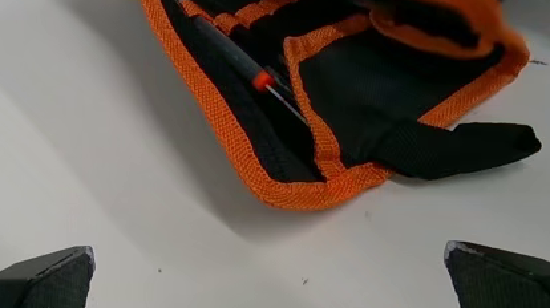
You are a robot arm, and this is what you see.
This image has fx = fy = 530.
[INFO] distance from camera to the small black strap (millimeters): 182
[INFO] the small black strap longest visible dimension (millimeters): 55
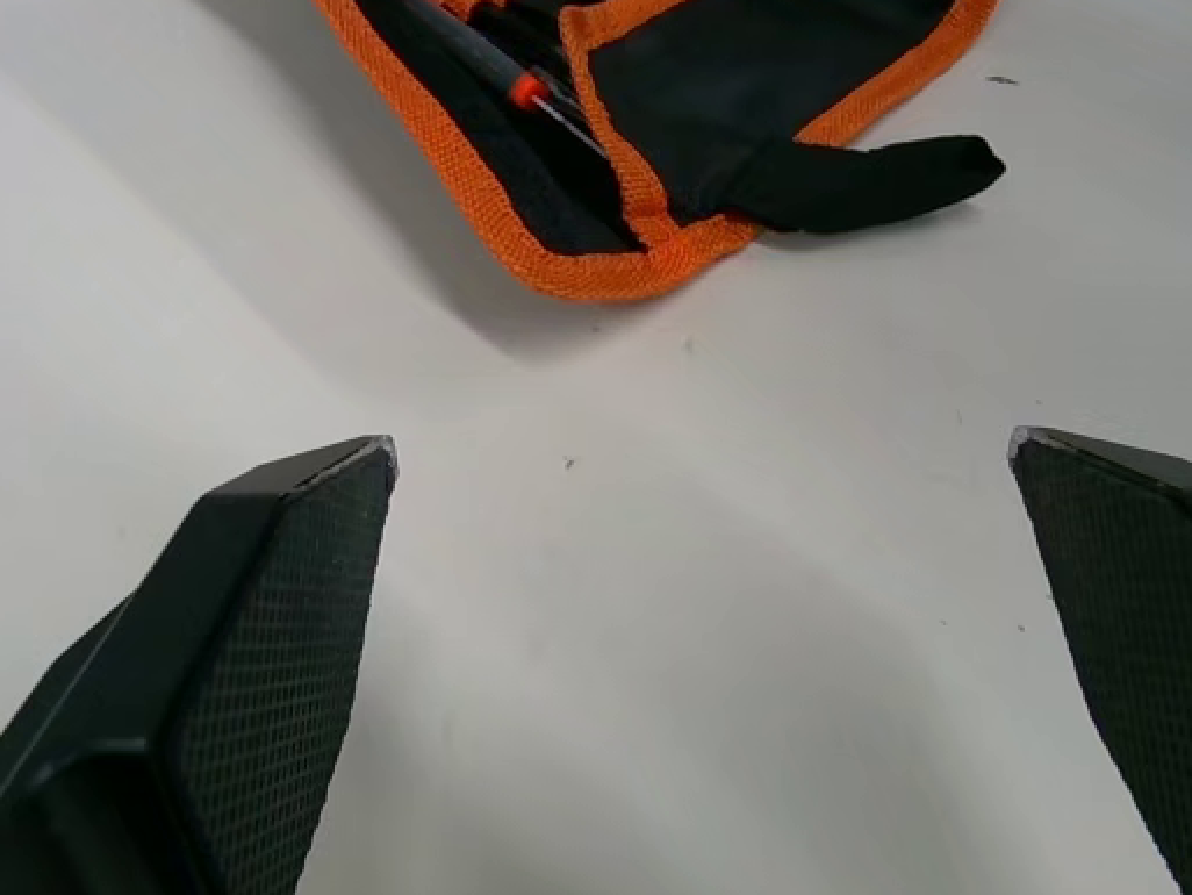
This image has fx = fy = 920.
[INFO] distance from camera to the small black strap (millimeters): 186
